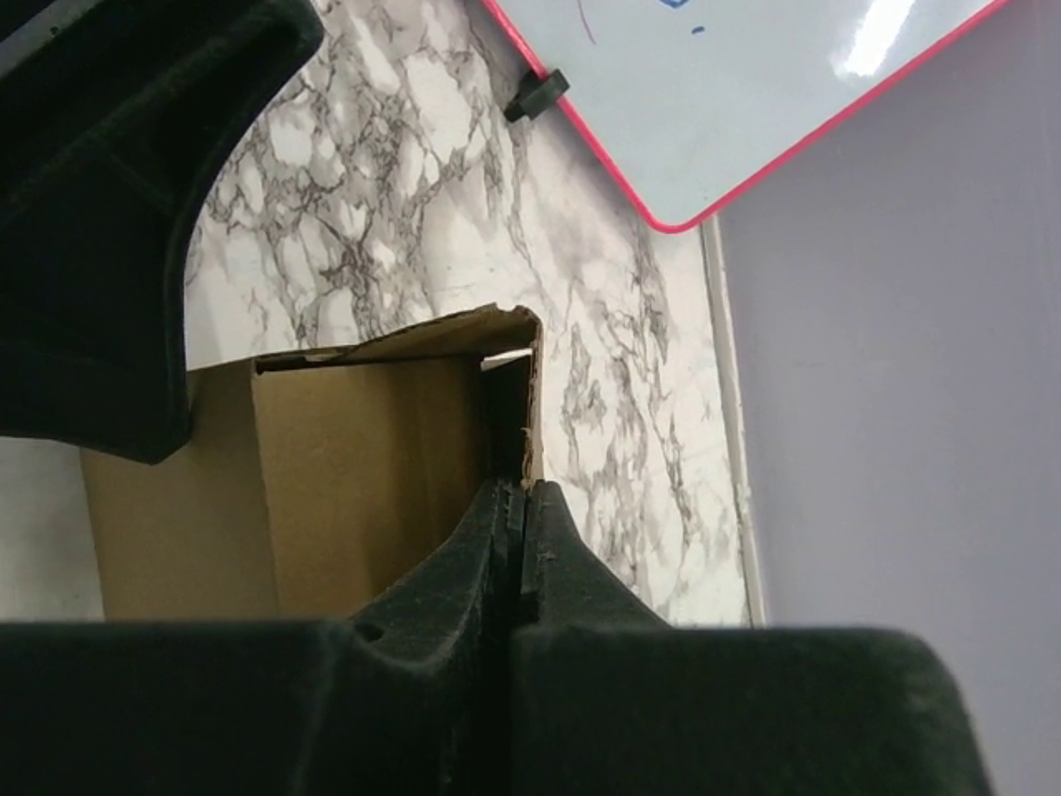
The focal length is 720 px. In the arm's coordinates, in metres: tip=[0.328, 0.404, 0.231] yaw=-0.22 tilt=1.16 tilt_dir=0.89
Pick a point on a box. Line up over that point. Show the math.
Box: at (317, 488)
Spot straight below the gripper: (423, 491)
Offset right in the image: about -0.028 m
Offset up in the image: about 0.001 m
Image right, in the arm's axes = (cos(yaw), sin(yaw)) = (cos(-0.22), sin(-0.22)) = (0.976, -0.218)
Image up, in the arm's axes = (-sin(yaw), cos(yaw)) = (0.218, 0.976)
Move = offset right * image right + offset up * image up = -0.028 * (0.976, -0.218) + 0.001 * (0.218, 0.976) = (-0.027, 0.007) m
Goal = tip + move = (0.328, 0.404) + (-0.027, 0.007) = (0.301, 0.411) m
Length of the move = sqrt((-0.027)^2 + 0.007^2) = 0.028 m
Already lined up (within 0.02 m)? 0.028 >= 0.02, so no
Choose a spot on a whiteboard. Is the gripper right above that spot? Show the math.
Whiteboard: at (712, 82)
Spot straight below the gripper: (423, 491)
Offset right in the image: about 0.267 m
Offset up in the image: about 0.243 m
Image right, in the arm's axes = (cos(yaw), sin(yaw)) = (cos(-0.22), sin(-0.22)) = (0.976, -0.218)
Image up, in the arm's axes = (-sin(yaw), cos(yaw)) = (0.218, 0.976)
Move = offset right * image right + offset up * image up = 0.267 * (0.976, -0.218) + 0.243 * (0.218, 0.976) = (0.314, 0.179) m
Goal = tip + move = (0.328, 0.404) + (0.314, 0.179) = (0.642, 0.583) m
Length of the move = sqrt(0.314^2 + 0.179^2) = 0.361 m
Lined up (within 0.02 m)? 0.361 >= 0.02, so no
